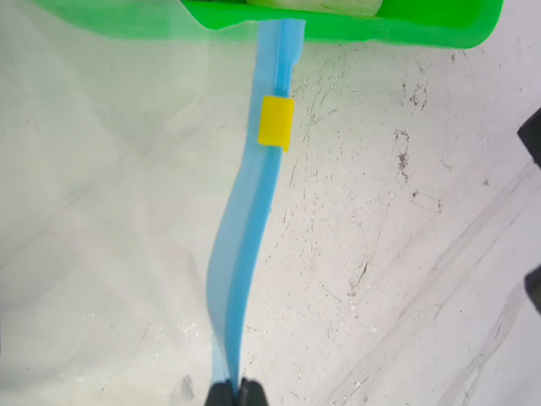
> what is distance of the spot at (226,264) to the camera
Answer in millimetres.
Roughly 98 millimetres.
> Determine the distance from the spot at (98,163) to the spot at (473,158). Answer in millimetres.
Roughly 425 millimetres.
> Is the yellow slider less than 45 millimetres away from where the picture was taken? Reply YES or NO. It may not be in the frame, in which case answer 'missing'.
NO.
